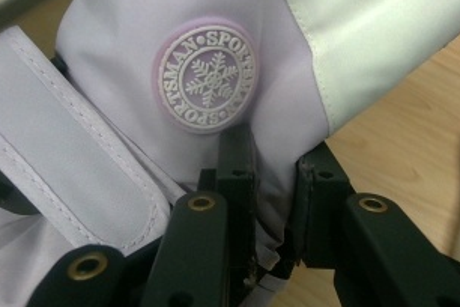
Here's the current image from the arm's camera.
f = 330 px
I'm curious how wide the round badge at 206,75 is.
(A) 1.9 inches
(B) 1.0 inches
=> B
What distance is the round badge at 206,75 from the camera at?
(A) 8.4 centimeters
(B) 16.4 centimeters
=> A
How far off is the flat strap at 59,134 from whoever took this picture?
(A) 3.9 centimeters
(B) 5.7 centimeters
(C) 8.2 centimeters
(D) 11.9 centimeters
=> C
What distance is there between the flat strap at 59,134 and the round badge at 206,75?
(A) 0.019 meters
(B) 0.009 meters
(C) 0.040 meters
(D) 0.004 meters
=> C
